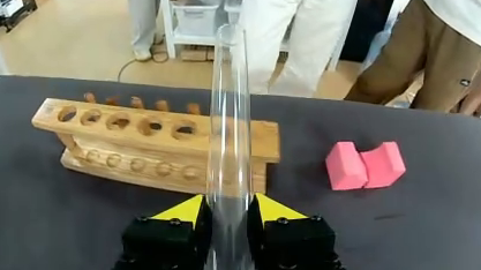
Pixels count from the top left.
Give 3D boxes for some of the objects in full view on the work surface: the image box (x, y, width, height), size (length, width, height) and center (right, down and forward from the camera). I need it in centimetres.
- pink foam block: [325, 142, 43, 48]; [4.5, 3.5, 3.8]; [11.8, 4.0, 25.4] cm

